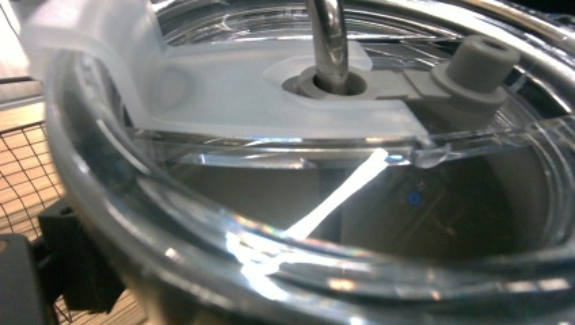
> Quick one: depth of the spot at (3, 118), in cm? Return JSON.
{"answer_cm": 36.2}
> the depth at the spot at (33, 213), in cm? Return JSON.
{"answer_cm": 26.9}
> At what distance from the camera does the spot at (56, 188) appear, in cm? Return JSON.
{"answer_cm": 29.1}
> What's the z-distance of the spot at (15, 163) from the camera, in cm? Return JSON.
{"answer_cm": 31.0}
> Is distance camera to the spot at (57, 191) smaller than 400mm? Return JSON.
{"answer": true}
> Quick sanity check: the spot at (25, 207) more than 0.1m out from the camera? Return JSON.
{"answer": true}
